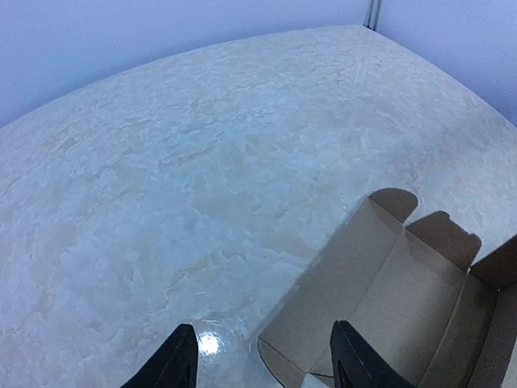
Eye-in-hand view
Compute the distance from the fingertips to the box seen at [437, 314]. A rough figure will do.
0.21 m.
